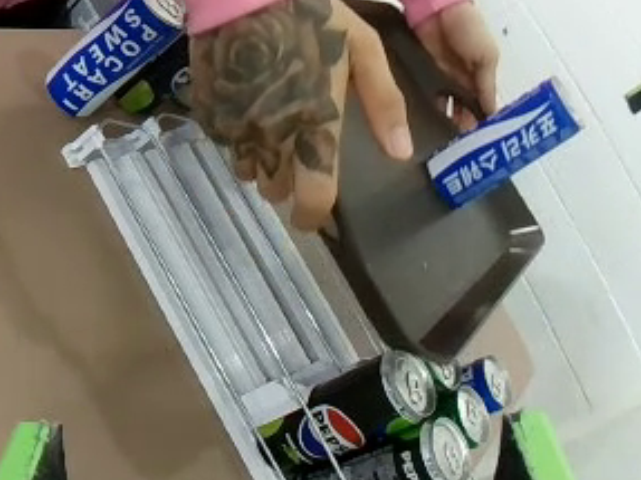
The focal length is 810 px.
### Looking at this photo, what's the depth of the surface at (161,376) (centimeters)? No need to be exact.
Approximately 59 centimeters

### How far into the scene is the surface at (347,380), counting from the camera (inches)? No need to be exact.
Approximately 23 inches

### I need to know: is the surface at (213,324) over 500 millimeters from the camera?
Yes

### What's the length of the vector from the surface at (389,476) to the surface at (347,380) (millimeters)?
Approximately 77 millimeters

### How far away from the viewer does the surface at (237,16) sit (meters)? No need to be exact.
Approximately 0.41 meters

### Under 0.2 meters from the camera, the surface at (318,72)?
No

